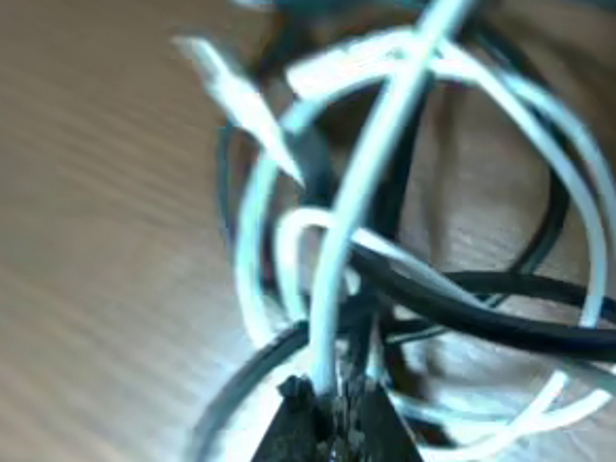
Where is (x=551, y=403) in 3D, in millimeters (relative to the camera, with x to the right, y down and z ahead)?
(59, 42, 165)

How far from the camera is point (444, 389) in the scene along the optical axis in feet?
0.577

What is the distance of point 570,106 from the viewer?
0.530 ft

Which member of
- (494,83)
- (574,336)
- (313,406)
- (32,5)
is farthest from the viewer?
(32,5)

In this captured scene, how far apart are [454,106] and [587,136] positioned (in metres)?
0.033

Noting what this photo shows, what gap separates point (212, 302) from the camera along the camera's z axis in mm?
196

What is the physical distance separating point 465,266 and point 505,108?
0.041 metres

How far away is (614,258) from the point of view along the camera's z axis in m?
0.160

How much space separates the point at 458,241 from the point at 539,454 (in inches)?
2.19

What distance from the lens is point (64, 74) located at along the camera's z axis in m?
0.207

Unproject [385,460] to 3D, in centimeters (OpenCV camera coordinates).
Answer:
(0.8, 2.3, 7.0)

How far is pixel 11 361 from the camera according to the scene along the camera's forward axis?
220mm

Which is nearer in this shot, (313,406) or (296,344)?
(313,406)

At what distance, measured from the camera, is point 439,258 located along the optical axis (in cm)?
17.4

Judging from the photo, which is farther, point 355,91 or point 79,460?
point 79,460

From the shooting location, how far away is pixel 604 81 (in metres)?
0.159

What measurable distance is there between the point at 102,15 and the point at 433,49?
0.331 feet
